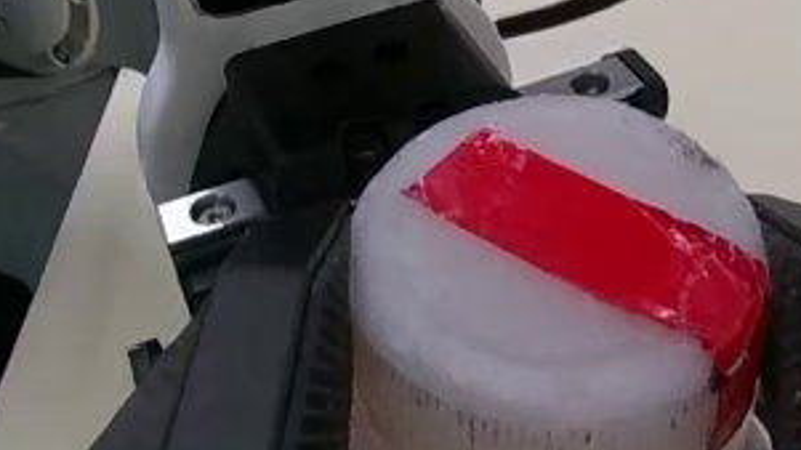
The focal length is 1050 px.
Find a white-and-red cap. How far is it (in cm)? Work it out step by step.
Pixel: (557, 286)
Endpoints: (355, 326), (762, 326)
Span in the image = 762 − 355 = 407 px
Physical span ≈ 3.3 cm
Depth = focal length × physical span ÷ span in the image = 1050 × 3.3 ÷ 407 = 8.5 cm
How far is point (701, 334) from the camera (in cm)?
8.3
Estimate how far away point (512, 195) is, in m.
0.093
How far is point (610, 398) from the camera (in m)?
0.080
